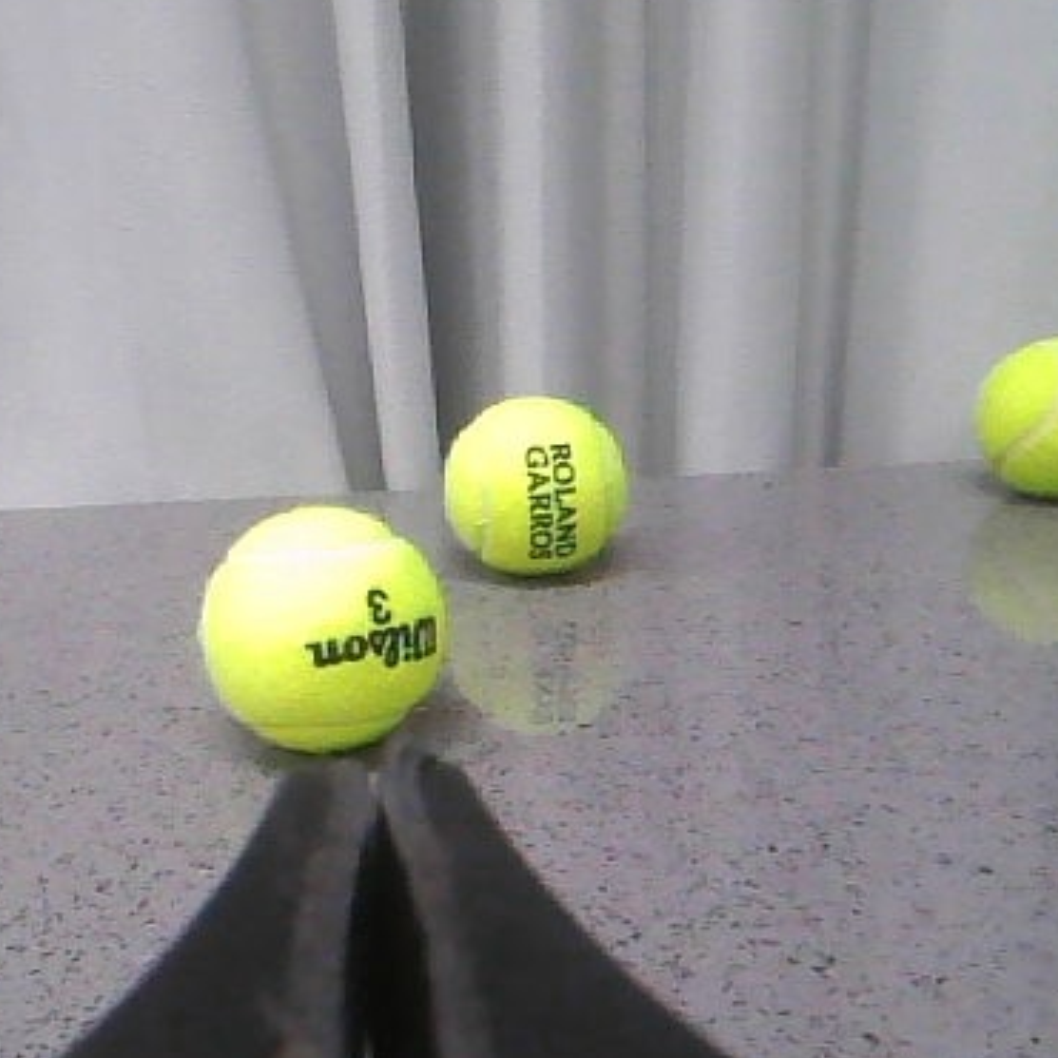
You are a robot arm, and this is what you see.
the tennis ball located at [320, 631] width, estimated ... 0.067 m
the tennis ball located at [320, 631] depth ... 0.365 m
